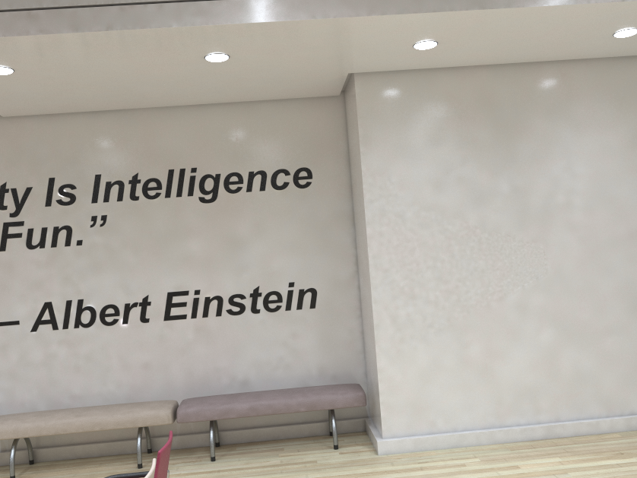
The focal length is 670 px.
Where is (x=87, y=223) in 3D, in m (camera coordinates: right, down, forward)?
(-2.37, -0.16, 6.90)

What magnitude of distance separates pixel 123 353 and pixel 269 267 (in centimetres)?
174

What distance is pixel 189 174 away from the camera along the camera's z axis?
6.98m

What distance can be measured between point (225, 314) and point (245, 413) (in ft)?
3.59

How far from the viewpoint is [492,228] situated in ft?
20.6

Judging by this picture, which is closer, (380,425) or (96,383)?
(380,425)

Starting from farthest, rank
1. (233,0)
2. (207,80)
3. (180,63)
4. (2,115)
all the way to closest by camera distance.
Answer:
(2,115)
(207,80)
(180,63)
(233,0)

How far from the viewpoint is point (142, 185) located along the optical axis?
6.94 meters

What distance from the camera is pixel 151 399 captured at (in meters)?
6.89

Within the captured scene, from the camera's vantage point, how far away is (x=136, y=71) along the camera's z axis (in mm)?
5579

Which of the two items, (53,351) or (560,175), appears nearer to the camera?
(560,175)

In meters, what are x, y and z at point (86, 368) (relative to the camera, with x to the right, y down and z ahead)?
(-2.37, 1.32, 6.86)

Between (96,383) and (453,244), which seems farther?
(96,383)

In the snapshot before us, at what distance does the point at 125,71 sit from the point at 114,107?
51.6 inches

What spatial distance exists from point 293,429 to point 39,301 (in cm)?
291

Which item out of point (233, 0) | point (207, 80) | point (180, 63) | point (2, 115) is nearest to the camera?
point (233, 0)

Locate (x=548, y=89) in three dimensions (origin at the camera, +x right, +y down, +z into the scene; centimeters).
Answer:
(216, -141, 636)

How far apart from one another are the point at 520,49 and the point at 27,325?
5419 mm

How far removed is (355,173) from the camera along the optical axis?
264 inches

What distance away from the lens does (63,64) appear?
5.24m

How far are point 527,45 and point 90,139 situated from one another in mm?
4308

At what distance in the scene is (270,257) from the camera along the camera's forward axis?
23.0 feet

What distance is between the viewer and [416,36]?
524 cm
